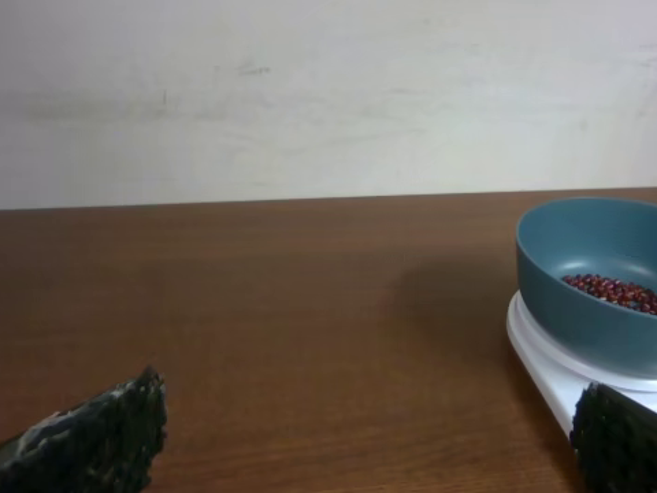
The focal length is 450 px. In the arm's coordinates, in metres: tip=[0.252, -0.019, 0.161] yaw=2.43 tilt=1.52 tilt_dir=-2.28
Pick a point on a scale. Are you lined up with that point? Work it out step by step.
Scale: at (556, 370)
Spot straight below the gripper: below the picture
Offset right in the picture ≈ 0.127 m
Offset up in the picture ≈ 0.166 m
Picture right, in the arm's axes = (cos(yaw), sin(yaw)) = (cos(2.43), sin(2.43)) = (-0.757, 0.653)
Picture up, in the arm's axes = (-sin(yaw), cos(yaw)) = (-0.653, -0.757)
Move = offset right · picture right + offset up · picture up = 0.127 · (-0.757, 0.653) + 0.166 · (-0.653, -0.757) = (-0.205, -0.043) m
Target = tip + move = (0.252, -0.019) + (-0.205, -0.043) = (0.047, -0.062) m
Distance to move = √((-0.205)² + (-0.043)²) = 0.209 m
Lined up (within 0.02 m)? 0.209 ≥ 0.02, so no
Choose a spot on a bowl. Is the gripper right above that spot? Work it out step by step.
Bowl: at (650, 336)
Spot straight below the gripper: below the picture
Offset right in the picture ≈ 0.156 m
Offset up in the picture ≈ 0.129 m
Picture right, in the arm's axes = (cos(yaw), sin(yaw)) = (cos(2.43), sin(2.43)) = (-0.757, 0.653)
Picture up, in the arm's axes = (-sin(yaw), cos(yaw)) = (-0.653, -0.757)
Move = offset right · picture right + offset up · picture up = 0.156 · (-0.757, 0.653) + 0.129 · (-0.653, -0.757) = (-0.202, 0.004) m
Target = tip + move = (0.252, -0.019) + (-0.202, 0.004) = (0.050, -0.015) m
Distance to move = √((-0.202)² + 0.004²) = 0.202 m
Lined up (within 0.02 m)? 0.202 ≥ 0.02, so no
